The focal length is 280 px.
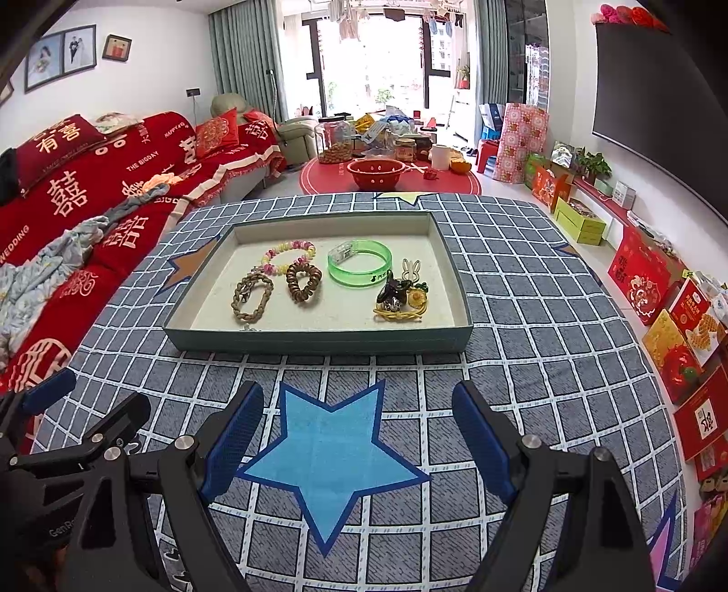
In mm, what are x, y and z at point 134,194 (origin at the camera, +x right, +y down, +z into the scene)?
(-1269, -667, 1123)

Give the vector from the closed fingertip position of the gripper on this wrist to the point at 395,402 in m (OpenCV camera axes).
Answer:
(0.029, 0.033, 0.075)

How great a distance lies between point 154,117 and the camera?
128.3cm

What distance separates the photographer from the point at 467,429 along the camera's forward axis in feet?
0.30

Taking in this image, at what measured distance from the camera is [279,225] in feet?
1.22

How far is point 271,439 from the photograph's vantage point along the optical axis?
0.19m

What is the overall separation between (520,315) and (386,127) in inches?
48.00

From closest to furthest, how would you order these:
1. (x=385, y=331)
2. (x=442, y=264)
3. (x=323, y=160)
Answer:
(x=385, y=331) < (x=442, y=264) < (x=323, y=160)

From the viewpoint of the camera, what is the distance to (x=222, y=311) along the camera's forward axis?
0.944ft

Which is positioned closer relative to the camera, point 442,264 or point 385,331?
point 385,331

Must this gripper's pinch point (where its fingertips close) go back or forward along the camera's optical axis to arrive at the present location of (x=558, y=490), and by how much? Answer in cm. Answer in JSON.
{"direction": "back", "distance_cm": 7.6}

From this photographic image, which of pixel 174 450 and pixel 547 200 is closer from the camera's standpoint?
pixel 174 450

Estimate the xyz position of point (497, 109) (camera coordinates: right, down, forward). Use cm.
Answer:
(147.9, -212.0, 209.7)

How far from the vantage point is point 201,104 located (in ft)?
6.67

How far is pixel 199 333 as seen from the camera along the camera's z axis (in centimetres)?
22.6

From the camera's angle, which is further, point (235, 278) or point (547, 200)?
point (547, 200)

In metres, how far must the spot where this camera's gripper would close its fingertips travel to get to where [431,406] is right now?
0.10

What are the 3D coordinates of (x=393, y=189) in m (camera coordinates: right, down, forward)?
(0.115, -0.378, 0.810)

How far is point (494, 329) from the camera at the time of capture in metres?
0.25

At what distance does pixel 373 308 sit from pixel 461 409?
0.18 m

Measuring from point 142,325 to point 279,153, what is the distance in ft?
7.29

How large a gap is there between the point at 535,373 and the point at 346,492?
18.4 cm

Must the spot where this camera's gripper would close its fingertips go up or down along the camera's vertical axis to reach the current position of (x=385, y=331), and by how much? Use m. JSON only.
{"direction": "up", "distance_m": 0.021}

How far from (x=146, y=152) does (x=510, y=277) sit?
2.11 metres

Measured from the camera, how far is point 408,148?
1.01 meters

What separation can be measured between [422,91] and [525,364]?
486.2 centimetres

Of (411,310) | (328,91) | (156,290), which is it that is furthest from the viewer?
(328,91)
